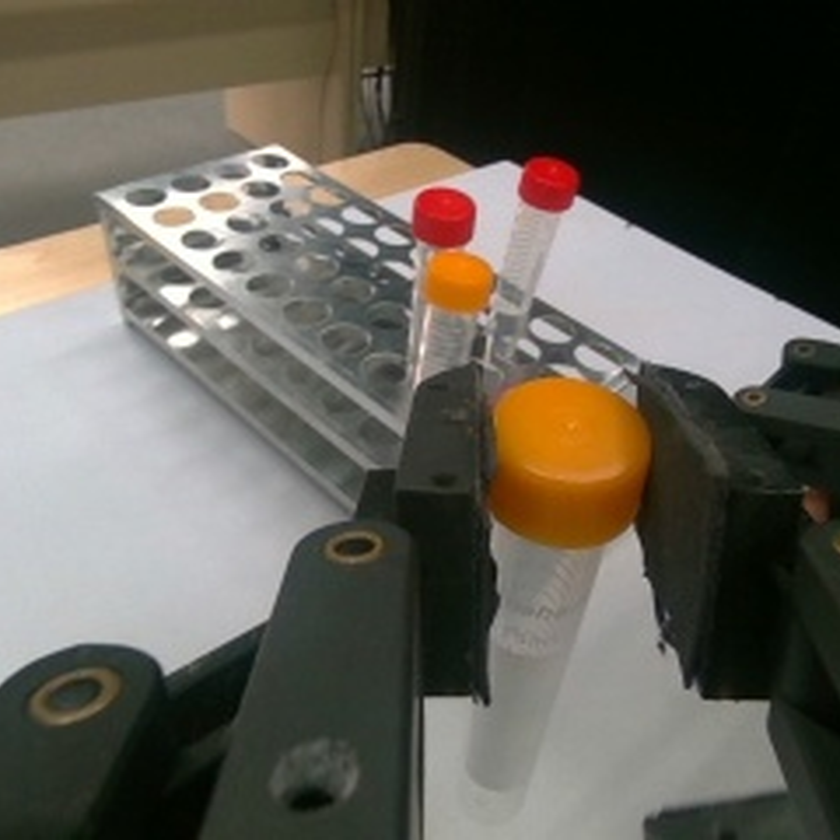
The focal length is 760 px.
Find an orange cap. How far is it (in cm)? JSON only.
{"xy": [568, 428], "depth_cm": 10.3}
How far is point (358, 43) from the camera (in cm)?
168.8
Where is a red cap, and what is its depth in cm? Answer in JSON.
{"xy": [547, 183], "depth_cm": 27.2}
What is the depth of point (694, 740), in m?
0.263
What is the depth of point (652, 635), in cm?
29.3
